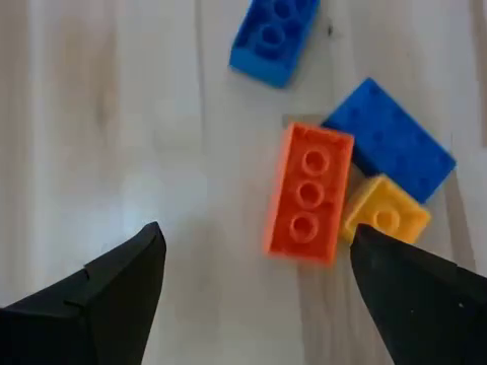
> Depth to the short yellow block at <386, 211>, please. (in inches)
6.2
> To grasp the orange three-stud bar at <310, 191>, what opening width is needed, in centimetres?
3.3
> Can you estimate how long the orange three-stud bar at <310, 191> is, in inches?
2.5
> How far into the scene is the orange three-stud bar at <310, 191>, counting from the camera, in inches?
6.2
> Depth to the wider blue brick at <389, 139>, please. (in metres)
0.163
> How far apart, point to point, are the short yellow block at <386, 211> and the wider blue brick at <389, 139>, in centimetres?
3.6
